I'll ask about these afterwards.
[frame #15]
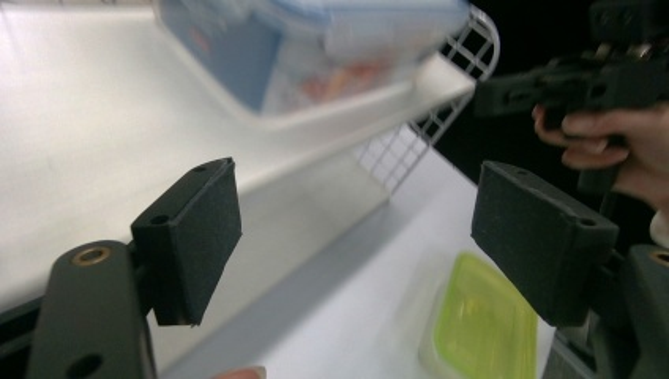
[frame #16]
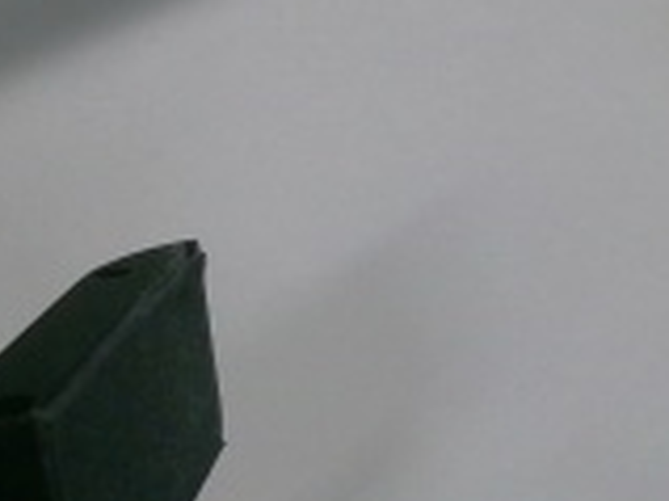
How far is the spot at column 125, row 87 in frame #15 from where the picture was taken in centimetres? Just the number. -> 16.6
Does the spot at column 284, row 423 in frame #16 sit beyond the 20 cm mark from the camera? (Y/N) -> N
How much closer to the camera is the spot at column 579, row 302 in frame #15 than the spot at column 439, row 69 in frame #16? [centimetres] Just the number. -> 14.4
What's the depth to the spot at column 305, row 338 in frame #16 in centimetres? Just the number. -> 17.9
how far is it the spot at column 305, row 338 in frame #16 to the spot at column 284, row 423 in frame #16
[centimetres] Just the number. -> 1.8
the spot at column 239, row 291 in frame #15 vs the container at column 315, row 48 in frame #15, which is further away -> spot at column 239, row 291 in frame #15
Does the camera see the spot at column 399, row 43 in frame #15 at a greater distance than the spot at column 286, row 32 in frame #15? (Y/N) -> Y
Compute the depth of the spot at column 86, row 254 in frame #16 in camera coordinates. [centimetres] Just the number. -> 18.0
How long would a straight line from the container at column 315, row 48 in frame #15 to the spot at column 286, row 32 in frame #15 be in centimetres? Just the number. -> 2.0
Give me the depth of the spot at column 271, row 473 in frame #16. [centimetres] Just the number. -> 16.5
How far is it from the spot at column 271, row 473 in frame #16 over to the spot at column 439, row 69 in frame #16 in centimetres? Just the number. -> 10.7
